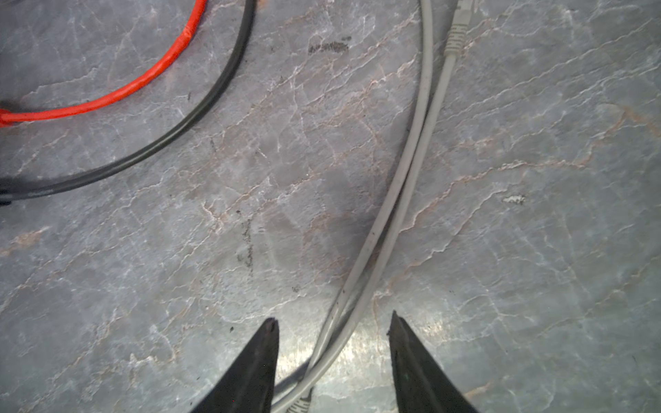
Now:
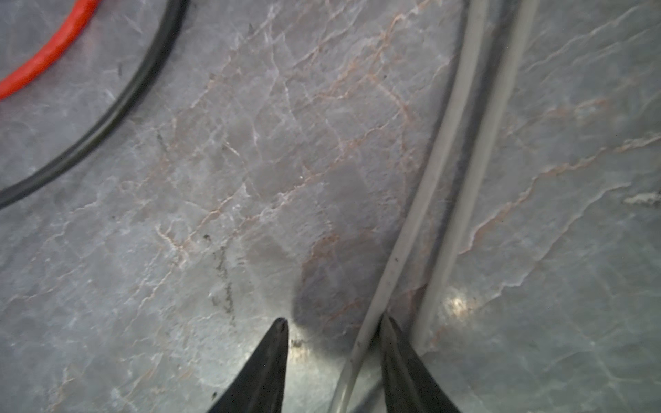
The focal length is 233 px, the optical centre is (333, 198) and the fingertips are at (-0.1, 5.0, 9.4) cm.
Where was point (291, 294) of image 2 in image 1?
[294, 254]
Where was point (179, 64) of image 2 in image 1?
[231, 96]
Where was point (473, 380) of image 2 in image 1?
[413, 316]
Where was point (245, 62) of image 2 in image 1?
[276, 99]
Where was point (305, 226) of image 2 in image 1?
[307, 207]
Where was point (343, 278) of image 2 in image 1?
[330, 244]
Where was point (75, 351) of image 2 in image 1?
[125, 295]
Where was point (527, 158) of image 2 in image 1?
[448, 171]
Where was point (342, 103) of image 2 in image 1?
[336, 129]
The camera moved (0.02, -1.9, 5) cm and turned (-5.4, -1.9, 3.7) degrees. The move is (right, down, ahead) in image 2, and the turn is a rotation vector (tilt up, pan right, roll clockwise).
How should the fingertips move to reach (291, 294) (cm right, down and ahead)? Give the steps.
In image 1: (294, 254)
Lens distortion: small
Without the rotation = (294, 254) rotated by (5.4, 1.9, -3.7) degrees = (305, 233)
Disparity in y = 233 − 294 = -61 px
Pixels from centre = 233 − 198 = 35 px
Depth = (focal length × move down − pixels from centre × move ahead) ÷ disparity = (233 × (-1.9) − 35 × 5) ÷ (-61) = (-442.7 − 175) ÷ (-61) = -617.7 ÷ (-61) = 10.1 cm
Right of the camera ≈ -1.9 cm
Down from the camera ≈ 3.9 cm
Offset = (right, down, depth) − fingertips = (-1.9, 3.9, 10.1) − (-0.1, 5.0, 9.4) = (-1.8, -1.1, 0.7) cm
Would the fingertips close on that exact spot? maybe
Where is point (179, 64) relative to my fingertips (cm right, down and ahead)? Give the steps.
In image 1: (231, 96)
Lens distortion: small
Without the rotation = (231, 96) rotated by (5.4, 1.9, -3.7) degrees = (228, 77)
Disparity in x = 228 − 179 = 49 px
Pixels from centre = 228 − 333 = -105 px
Depth = (focal length × move right − pixels from centre × move ahead) ÷ disparity = (233 × 0.02 − (-105) × 5) ÷ 49 = (4.66 − (-525)) ÷ 49 = 529.66 ÷ 49 = 10.8 cm
Right of the camera ≈ -7.2 cm
Down from the camera ≈ -5.8 cm
Offset = (right, down, depth) − fingertips = (-7.2, -5.8, 10.8) − (-0.1, 5.0, 9.4) = (-7.1, -10.8, 1.4) cm
Would the fingertips close on that exact spot? no
